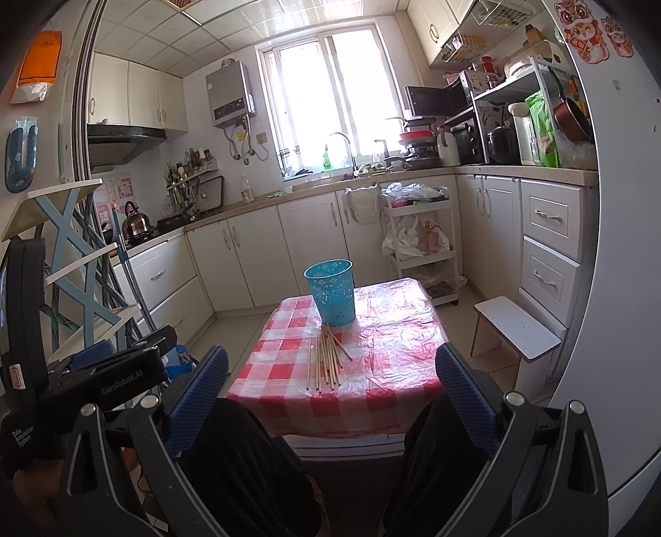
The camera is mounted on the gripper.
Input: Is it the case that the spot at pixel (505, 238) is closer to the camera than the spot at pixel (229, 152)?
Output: yes
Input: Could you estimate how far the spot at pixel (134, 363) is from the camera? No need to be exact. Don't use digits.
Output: ten centimetres
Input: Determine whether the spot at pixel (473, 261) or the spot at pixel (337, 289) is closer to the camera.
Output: the spot at pixel (337, 289)
